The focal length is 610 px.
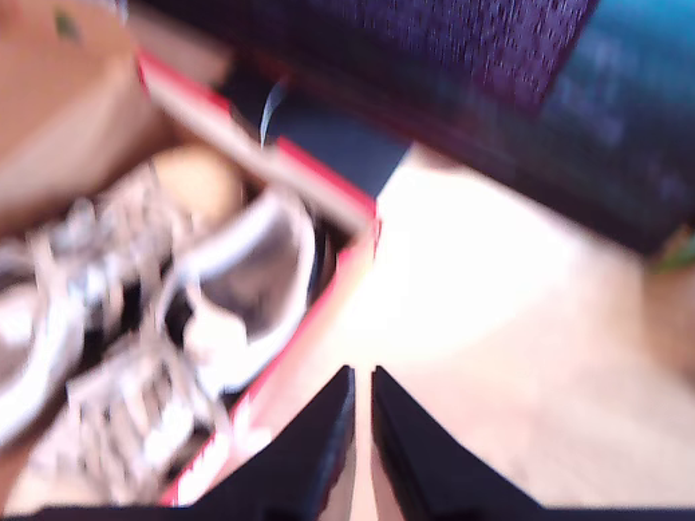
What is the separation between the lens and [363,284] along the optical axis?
485 mm

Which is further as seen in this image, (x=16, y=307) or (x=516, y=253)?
(x=516, y=253)

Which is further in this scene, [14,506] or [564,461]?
[564,461]

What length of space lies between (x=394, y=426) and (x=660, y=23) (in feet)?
0.81

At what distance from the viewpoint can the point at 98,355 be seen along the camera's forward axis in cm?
39.4

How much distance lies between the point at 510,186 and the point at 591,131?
0.242 feet

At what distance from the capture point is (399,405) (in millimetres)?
109

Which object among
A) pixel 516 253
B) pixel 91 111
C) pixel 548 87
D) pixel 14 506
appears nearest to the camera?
pixel 548 87

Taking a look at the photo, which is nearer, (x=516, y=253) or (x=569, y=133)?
(x=569, y=133)

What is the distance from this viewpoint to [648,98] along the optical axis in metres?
0.29

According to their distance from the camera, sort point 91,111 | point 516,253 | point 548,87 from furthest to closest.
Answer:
point 516,253
point 91,111
point 548,87

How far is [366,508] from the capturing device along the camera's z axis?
0.42 m

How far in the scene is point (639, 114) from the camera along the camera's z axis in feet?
1.00

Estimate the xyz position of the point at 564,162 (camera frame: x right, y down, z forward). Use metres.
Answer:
(0.126, -0.057, 0.353)

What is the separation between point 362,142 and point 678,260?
0.890 ft

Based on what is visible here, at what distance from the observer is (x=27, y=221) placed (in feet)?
1.38

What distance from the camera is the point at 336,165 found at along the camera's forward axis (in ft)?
1.69

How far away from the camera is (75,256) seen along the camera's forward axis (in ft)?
1.26

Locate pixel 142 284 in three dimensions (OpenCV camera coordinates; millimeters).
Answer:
(-133, 16, 397)

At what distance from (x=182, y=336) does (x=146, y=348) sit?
2.1 cm

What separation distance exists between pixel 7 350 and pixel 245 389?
5.75 inches

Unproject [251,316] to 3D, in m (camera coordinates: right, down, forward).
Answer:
(-0.061, 0.036, 0.387)

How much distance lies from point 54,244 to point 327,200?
17.2 cm
